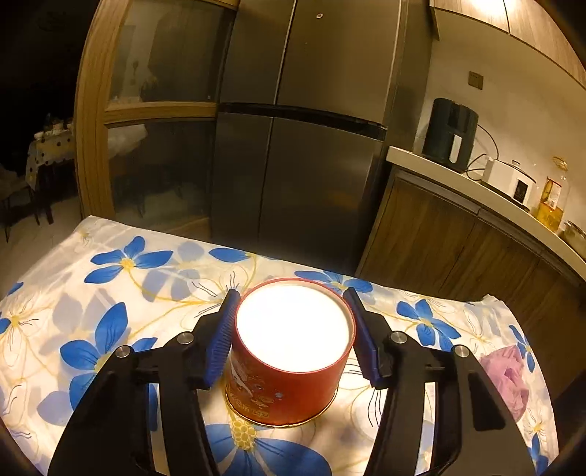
the flowered tablecloth at (110,278) depth estimate ... 17.4 centimeters
farthest of the spot at pixel (309,421) and the short red round can at (289,385) ... the spot at pixel (309,421)
depth at the spot at pixel (188,246) ... 25.9 centimeters
depth excess of the spot at pixel (303,255) over the spot at pixel (430,322) ... 57.1 centimeters
farther from lens, the spot at pixel (196,364) or the spot at pixel (142,322) ... the spot at pixel (142,322)
the spot at pixel (338,253) depth estimate ... 70.8 centimeters
